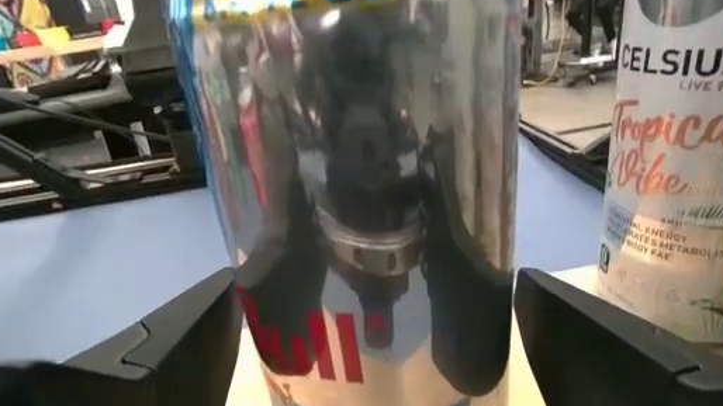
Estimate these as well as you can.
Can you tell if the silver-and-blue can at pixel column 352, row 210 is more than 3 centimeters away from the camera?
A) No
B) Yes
B

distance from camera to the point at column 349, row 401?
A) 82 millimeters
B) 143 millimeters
A

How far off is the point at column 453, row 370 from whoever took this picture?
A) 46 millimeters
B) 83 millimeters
B

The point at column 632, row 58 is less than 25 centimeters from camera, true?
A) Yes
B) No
A

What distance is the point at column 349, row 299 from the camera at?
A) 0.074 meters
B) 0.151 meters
A

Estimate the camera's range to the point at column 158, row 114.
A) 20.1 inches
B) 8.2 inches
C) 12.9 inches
A

